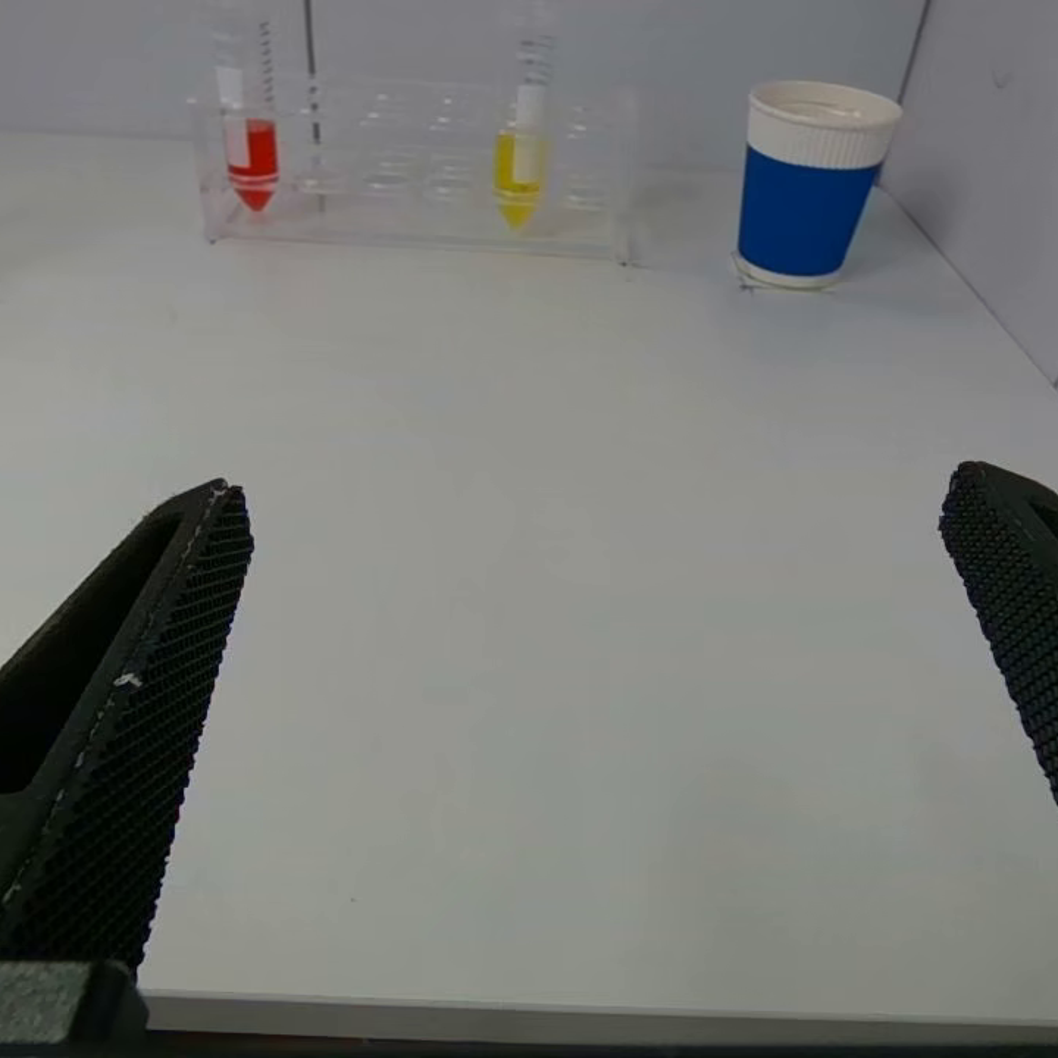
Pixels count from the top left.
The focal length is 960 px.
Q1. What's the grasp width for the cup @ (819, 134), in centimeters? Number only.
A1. 6.3

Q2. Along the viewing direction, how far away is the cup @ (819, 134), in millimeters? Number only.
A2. 461

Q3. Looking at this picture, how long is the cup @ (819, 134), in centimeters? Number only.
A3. 11.2

